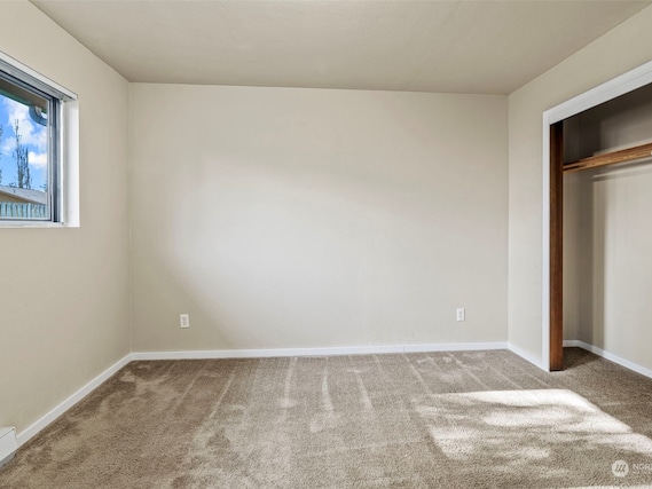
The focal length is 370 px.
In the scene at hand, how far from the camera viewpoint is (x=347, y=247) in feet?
10.9

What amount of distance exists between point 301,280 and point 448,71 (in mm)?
2122

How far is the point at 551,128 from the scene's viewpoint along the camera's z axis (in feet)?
9.40

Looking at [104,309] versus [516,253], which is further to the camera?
[516,253]

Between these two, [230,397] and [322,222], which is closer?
[230,397]

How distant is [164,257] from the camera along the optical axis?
3219 mm

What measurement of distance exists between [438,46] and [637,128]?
6.01 ft

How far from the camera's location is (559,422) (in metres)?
2.13

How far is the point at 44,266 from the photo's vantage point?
2138 mm

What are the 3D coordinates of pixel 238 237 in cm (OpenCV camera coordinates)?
(-77, -6, 325)

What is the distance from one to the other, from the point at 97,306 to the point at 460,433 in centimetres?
259

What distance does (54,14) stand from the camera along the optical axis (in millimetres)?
2147

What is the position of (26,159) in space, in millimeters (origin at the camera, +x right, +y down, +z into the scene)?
(-1759, -499, 2170)

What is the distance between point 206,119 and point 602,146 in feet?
11.6

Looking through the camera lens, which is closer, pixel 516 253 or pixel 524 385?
pixel 524 385

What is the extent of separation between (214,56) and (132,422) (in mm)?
2487

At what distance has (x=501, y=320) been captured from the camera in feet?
11.4

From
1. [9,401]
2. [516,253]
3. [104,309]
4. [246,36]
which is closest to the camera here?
[9,401]

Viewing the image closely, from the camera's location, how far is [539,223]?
118 inches

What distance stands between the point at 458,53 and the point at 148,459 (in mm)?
3146

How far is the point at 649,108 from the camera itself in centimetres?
280

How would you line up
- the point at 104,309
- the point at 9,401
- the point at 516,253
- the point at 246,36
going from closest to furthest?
the point at 9,401 → the point at 246,36 → the point at 104,309 → the point at 516,253

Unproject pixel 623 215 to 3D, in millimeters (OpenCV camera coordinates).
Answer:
(2497, -240, 3035)
